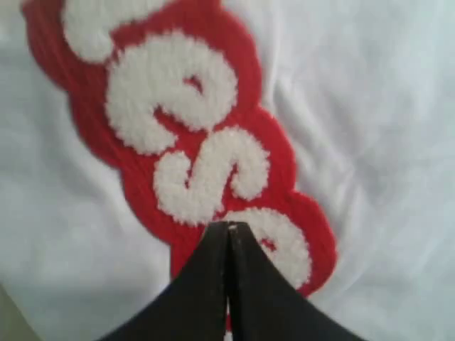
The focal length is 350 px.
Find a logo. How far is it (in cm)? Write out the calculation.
Location: (192, 142)
Endpoints: (121, 175), (261, 94)
Span in pixels = sqrt((261 - 121)^2 + (175 - 94)^2) = 162 px
Physical span: about 7.3 cm
Depth = focal length * physical span / span in pixels = 350 * 7.3 / 162 = 15.8 cm
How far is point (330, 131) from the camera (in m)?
0.164
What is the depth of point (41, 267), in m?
0.151
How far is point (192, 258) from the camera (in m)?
0.090
